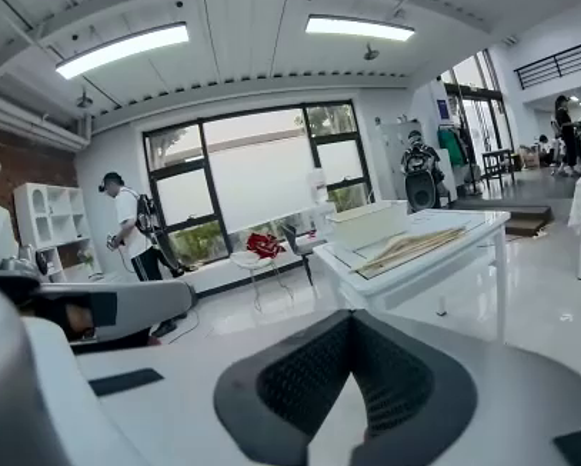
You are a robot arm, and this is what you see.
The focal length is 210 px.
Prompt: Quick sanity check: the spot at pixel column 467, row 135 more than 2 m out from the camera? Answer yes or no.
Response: Yes.

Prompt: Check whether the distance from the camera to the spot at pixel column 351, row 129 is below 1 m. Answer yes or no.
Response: No.

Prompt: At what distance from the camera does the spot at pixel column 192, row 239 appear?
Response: 3.49 m.

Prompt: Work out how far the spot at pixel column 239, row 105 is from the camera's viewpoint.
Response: 3.09 m.

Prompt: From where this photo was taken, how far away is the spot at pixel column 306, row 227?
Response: 3.72 m.

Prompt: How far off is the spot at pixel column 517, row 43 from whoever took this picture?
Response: 2.13 m.

